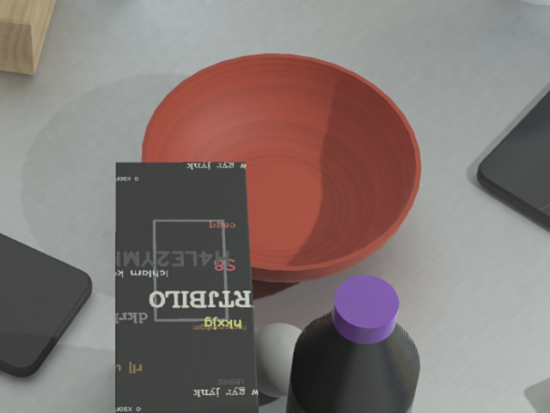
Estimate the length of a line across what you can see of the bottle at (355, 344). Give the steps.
True size: about 5.8 cm
Edge pixels: (295, 344), (414, 344)
Apparent size = 414 - 295 = 119 px
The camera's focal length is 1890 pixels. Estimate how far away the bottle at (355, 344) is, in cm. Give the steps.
Depth = focal length * true size / apparent size = 1890 * 5.8 / 119 = 92.1 cm
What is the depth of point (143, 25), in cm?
119.7
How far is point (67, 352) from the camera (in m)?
1.042
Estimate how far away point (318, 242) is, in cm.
109.4
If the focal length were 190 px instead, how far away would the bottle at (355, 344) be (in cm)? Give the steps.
Depth = focal length * true size / apparent size = 190 * 5.8 / 119 = 9.3 cm
